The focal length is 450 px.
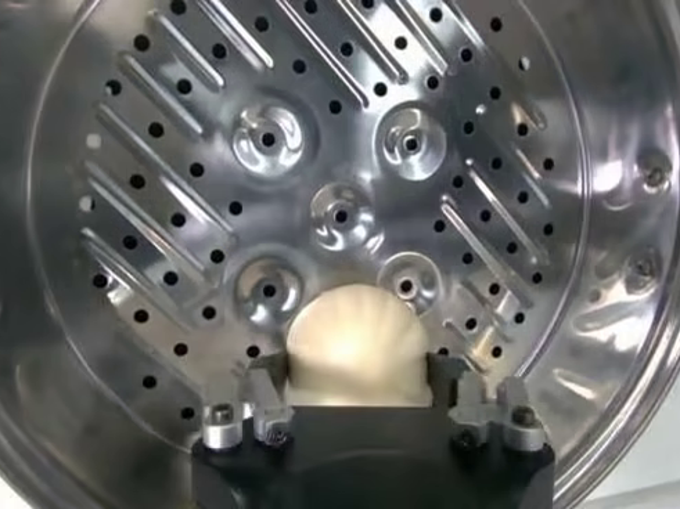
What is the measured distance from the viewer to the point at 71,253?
0.20m

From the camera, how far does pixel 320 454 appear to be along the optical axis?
13.8cm

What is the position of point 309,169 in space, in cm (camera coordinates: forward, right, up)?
(21.8, -1.5, 4.1)

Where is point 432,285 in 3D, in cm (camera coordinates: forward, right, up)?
(24.4, 5.0, -1.7)

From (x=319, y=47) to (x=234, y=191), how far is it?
3.05 inches

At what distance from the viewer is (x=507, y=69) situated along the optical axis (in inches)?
9.25

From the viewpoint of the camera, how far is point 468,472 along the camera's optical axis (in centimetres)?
13.1

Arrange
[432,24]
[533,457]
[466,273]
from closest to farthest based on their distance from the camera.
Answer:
1. [533,457]
2. [432,24]
3. [466,273]

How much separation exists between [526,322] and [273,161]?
168 mm

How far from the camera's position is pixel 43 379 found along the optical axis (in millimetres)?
176

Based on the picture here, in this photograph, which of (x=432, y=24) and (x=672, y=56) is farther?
(x=432, y=24)

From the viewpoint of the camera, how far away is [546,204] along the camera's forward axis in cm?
25.2

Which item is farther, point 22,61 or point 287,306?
point 287,306

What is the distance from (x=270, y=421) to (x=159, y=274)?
3.94 inches

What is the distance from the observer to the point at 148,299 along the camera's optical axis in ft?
0.69

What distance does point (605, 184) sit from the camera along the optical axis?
244 millimetres
